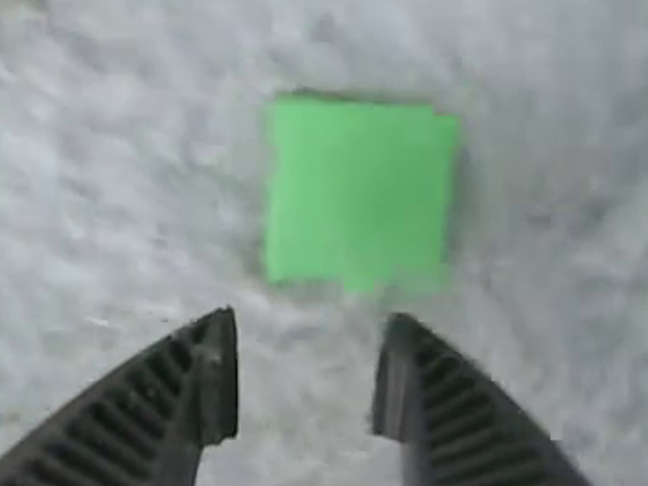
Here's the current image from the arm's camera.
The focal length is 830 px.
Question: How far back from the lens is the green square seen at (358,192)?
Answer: 166 millimeters

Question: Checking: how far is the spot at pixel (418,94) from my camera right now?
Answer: 164 millimeters

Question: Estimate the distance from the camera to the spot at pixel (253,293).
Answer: 173 millimeters

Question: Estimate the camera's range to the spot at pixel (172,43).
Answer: 157 millimeters

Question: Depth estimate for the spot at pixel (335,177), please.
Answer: 165 millimeters

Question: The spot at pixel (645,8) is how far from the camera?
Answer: 162 millimeters

